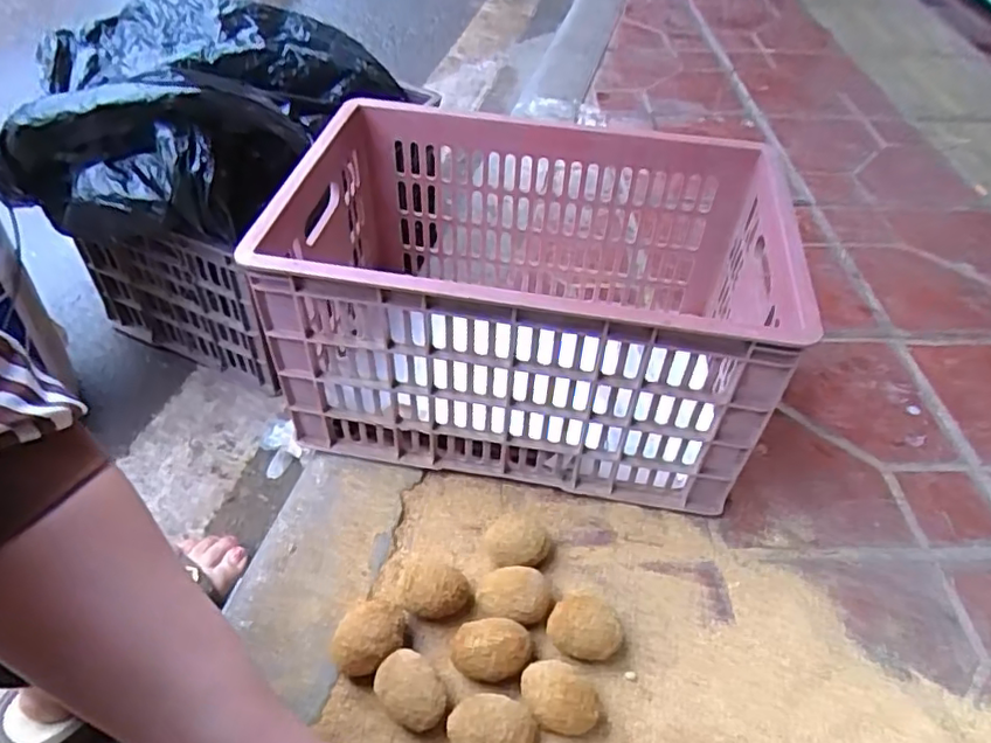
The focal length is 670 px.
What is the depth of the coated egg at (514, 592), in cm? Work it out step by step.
Edge pixels: (475, 596), (553, 596)
Actual size ≈ 6.8 cm
Size in pixels = 553 - 475 = 78 px
Distance = focal length * actual size / size in pixels = 670 * 6.8 / 78 = 58.4 cm
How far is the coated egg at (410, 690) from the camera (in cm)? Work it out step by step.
Edge pixels: (387, 656), (435, 728)
Actual size ≈ 6.8 cm
Size in pixels = sqrt((435 - 387)^2 + (728 - 656)^2) = 87 px
Distance = focal length * actual size / size in pixels = 670 * 6.8 / 87 = 52.4 cm
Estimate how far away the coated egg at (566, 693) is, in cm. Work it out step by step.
Edge pixels: (522, 698), (599, 698)
Actual size ≈ 6.1 cm
Size in pixels = 599 - 522 = 77 px
Distance = focal length * actual size / size in pixels = 670 * 6.1 / 77 = 53.1 cm
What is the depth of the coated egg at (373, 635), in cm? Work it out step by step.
Edge pixels: (368, 600), (368, 676)
Actual size ≈ 6.3 cm
Size in pixels = 676 - 600 = 76 px
Distance = focal length * actual size / size in pixels = 670 * 6.3 / 76 = 55.5 cm
